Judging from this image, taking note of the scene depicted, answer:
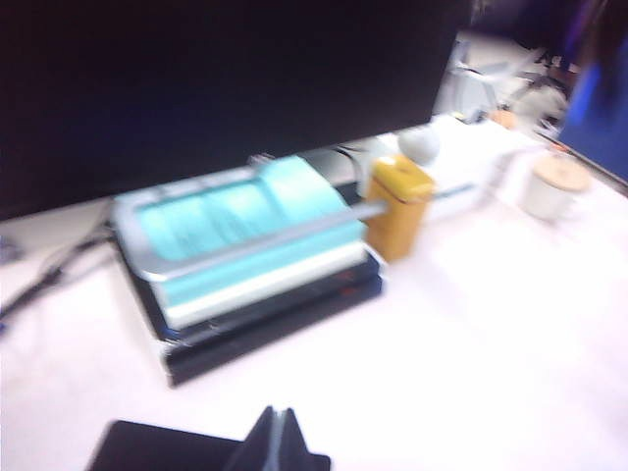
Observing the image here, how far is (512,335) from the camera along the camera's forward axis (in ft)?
1.928

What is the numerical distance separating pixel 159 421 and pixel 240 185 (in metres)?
0.294

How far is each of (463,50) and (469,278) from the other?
1.326ft

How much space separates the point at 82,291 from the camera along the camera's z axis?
553 mm

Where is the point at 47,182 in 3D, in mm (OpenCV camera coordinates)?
(-230, -46, 374)

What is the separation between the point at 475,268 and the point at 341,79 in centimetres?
36.2

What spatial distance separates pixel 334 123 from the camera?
19.97 inches

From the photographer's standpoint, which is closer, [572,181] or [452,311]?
[452,311]

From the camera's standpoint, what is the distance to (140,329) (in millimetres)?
523

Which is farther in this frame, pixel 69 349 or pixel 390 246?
pixel 390 246

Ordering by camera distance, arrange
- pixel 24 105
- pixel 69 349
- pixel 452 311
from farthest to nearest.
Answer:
1. pixel 452 311
2. pixel 69 349
3. pixel 24 105

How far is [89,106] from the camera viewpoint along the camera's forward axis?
1.160 ft

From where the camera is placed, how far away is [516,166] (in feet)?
3.038

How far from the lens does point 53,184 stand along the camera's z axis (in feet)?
1.243

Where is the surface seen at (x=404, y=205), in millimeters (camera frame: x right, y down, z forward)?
(108, -41, 583)

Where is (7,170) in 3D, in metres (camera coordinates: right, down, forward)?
(-0.247, -0.052, 0.350)

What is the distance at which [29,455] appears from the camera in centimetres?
40.7

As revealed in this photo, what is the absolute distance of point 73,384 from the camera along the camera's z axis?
46.4 cm

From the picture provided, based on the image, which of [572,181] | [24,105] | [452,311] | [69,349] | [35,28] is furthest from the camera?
[572,181]

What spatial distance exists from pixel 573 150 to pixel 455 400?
8.594ft

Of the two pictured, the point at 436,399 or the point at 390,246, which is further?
the point at 390,246

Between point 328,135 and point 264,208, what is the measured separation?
122mm

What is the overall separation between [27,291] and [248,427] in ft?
1.018
